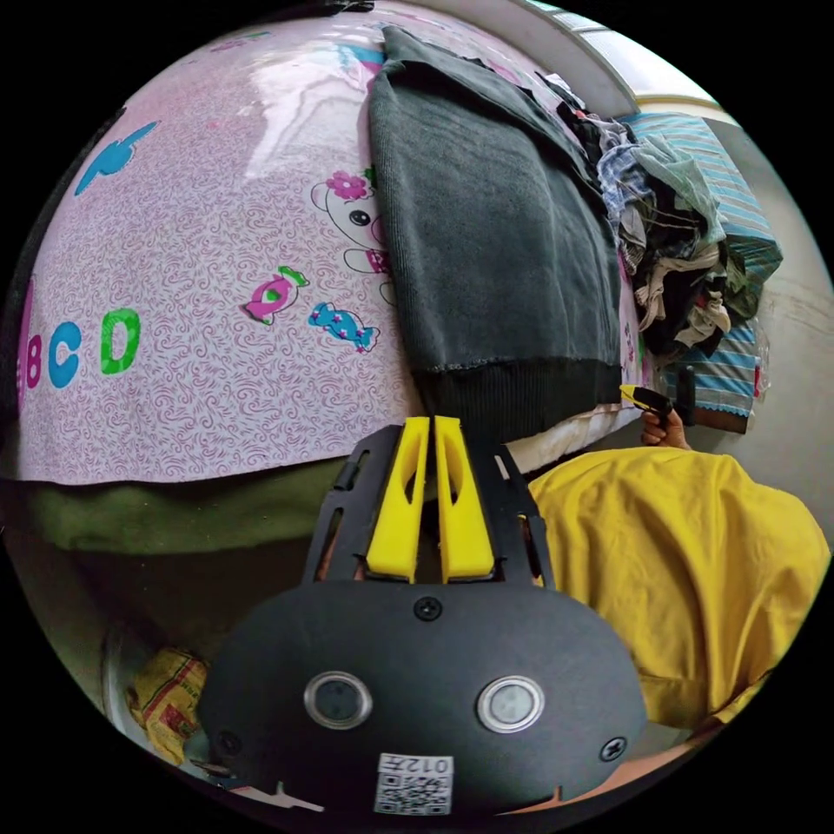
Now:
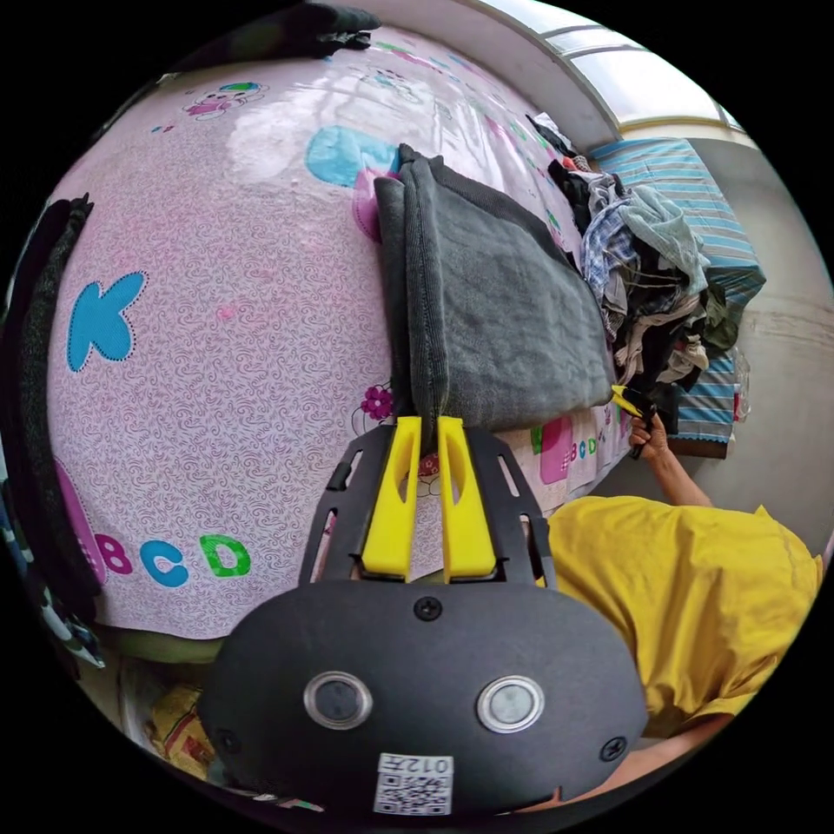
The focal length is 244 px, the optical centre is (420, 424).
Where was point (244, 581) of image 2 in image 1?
[128, 381]
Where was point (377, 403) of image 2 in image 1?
[345, 185]
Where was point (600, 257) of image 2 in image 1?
[614, 186]
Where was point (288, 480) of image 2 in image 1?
[217, 235]
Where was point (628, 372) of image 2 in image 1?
[649, 314]
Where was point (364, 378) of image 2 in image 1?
[334, 164]
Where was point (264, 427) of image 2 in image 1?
[214, 190]
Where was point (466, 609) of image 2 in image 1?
on the gripper
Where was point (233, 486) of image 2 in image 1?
[159, 247]
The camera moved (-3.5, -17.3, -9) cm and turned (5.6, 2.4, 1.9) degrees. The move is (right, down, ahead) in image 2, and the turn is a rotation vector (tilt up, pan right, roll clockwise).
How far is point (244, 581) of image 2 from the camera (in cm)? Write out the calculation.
Same point in image 1: (128, 381)
Lens distortion: too large to triangulate
Depth by eye ≈ 17.6 cm
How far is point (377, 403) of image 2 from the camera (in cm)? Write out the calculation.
Same point in image 1: (345, 185)
Lens distortion: too large to triangulate
Depth by eye ≈ 25.5 cm
